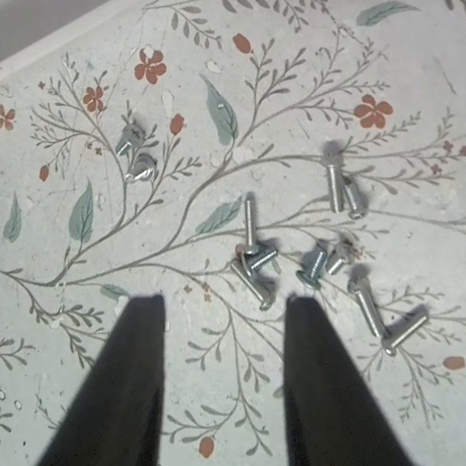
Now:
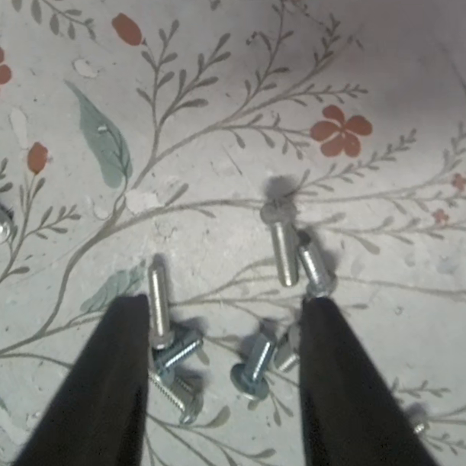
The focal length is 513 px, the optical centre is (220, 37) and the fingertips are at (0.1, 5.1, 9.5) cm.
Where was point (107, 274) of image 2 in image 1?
[216, 206]
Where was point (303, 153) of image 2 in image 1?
[349, 125]
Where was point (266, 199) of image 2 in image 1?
[324, 155]
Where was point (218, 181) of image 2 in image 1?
[293, 142]
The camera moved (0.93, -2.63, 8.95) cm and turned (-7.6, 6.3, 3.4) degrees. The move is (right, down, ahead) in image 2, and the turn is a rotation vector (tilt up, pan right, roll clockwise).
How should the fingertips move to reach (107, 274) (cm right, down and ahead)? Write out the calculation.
Same point in image 1: (216, 206)
Lens distortion: small
With the camera's turn undone = (216, 206) rotated by (7.6, -6.3, -3.4) degrees = (168, 136)
Parallax in y = 136 - 274 = -138 px
Pixels from centre = 136 - 37 = 99 px
Depth = (focal length · move down - pixels from centre · move ahead) / parallax = (513 · (-2.63) - 99 · 8.95) / (-138) = (-1349.19 - 886.05) / (-138) = -2235.24 / (-138) = 16.2 cm
Right of the camera ≈ -3.6 cm
Down from the camera ≈ 7.0 cm
Offset = (right, down, depth) - fingertips = (-3.6, 7.0, 16.2) - (0.1, 5.1, 9.5) = (-3.7, 1.9, 6.7) cm
Between the fingers? no
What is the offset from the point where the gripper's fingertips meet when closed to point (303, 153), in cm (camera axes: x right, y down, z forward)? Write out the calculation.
Same point in image 1: (349, 125)
Lens distortion: small
With the camera's turn undone = (349, 125) rotated by (7.6, -6.3, -3.4) degrees = (292, 49)
Parallax in y = 49 - 153 = -104 px
Pixels from centre = 49 - 37 = 12 px
Depth = (focal length · move down - pixels from centre · move ahead) / parallax = (513 · (-2.63) - 12 · 8.95) / (-104) = (-1349.19 - 107.4) / (-104) = -1456.59 / (-104) = 14.0 cm
Right of the camera ≈ 2.3 cm
Down from the camera ≈ 3.0 cm
Offset = (right, down, depth) - fingertips = (2.3, 3.0, 14.0) - (0.1, 5.1, 9.5) = (2.2, -2.1, 4.5) cm
Between the fingers? no
